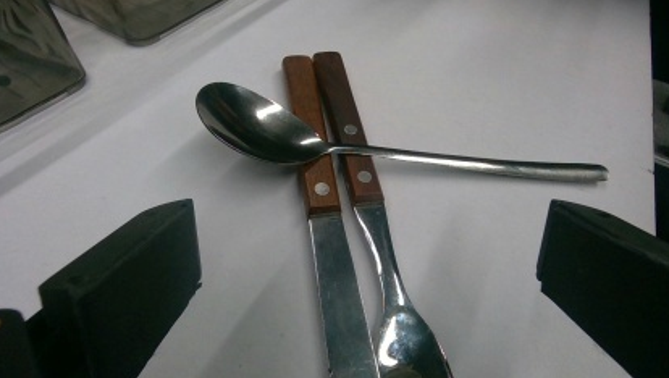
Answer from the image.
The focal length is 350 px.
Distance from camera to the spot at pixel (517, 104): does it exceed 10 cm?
yes

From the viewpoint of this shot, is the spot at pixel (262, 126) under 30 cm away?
yes

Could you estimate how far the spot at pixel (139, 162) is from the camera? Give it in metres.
0.150 m

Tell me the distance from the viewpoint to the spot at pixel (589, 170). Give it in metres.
0.164 m

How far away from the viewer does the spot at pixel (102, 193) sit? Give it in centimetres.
13.9 cm

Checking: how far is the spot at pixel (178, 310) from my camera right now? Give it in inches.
3.0 in

